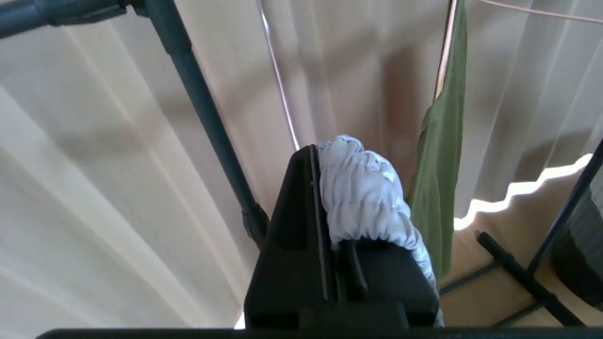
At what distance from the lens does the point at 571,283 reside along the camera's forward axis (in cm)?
93.9

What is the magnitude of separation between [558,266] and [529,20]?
0.806 meters

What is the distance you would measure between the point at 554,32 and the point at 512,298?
2.532ft

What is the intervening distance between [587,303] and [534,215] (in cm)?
31.1

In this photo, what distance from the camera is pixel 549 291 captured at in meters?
0.953

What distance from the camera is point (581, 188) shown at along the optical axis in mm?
683

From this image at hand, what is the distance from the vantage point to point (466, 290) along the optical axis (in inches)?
39.12

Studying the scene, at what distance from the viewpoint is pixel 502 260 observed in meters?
1.025

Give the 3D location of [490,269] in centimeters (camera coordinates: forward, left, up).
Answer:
(102.1, -64.2, -34.5)

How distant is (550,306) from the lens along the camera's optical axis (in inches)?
36.24

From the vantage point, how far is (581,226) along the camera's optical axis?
34.35 inches

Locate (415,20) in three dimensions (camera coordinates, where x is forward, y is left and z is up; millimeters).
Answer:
(517, -196, 250)

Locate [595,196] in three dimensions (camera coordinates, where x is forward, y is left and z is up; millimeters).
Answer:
(822, -802, -79)

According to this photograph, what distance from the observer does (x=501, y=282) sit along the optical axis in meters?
0.987

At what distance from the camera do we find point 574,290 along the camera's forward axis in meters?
0.937
